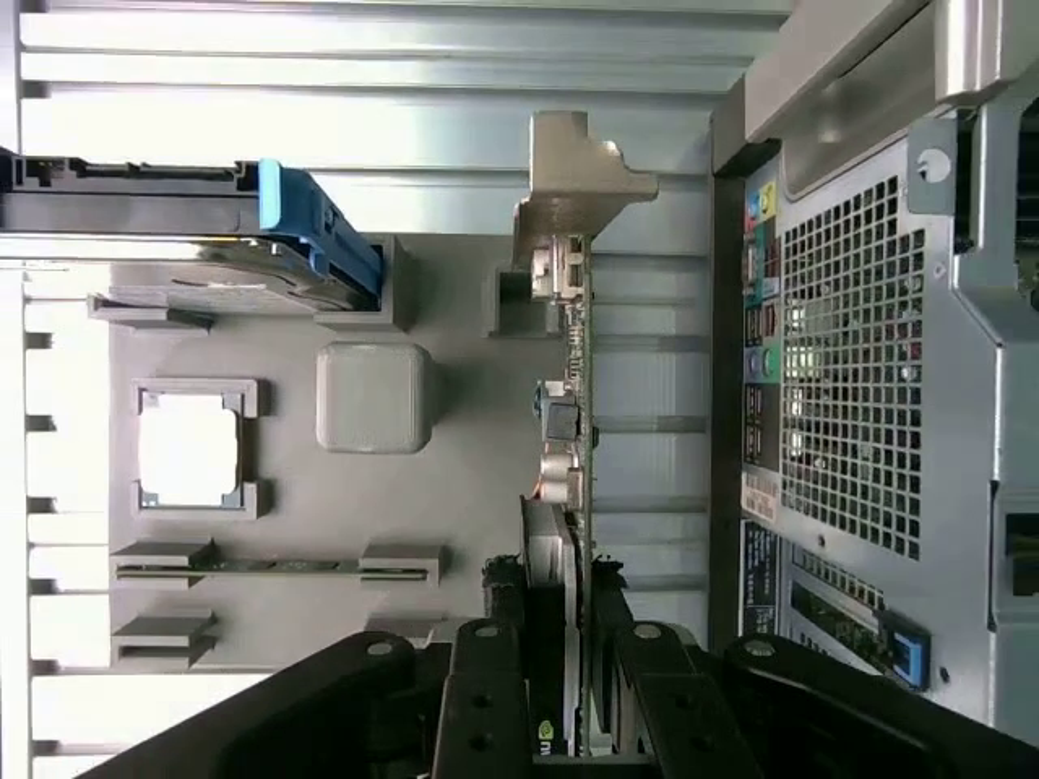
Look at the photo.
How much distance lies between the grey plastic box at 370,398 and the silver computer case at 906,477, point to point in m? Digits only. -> 0.149
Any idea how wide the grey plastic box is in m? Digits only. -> 0.029
